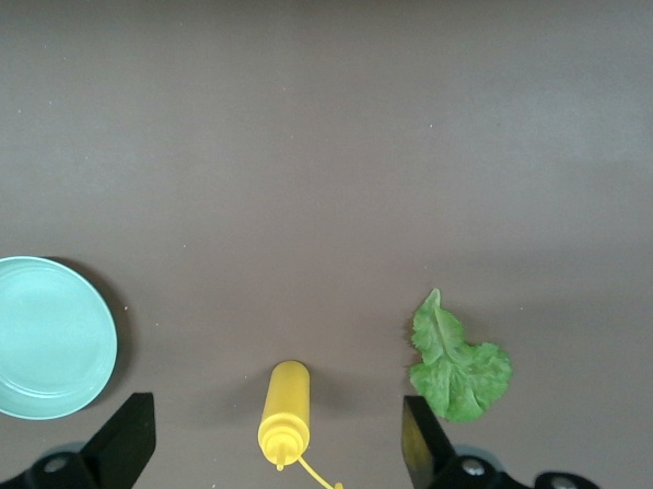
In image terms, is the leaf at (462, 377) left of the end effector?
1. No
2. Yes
1
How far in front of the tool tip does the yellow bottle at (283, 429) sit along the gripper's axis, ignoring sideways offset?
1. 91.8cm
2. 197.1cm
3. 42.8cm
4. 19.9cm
4
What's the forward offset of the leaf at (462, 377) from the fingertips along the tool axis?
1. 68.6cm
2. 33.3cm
2
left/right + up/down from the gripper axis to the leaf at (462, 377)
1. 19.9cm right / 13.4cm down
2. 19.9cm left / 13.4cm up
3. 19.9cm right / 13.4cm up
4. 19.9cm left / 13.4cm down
1
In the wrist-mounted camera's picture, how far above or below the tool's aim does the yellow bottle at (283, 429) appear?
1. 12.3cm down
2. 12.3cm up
1
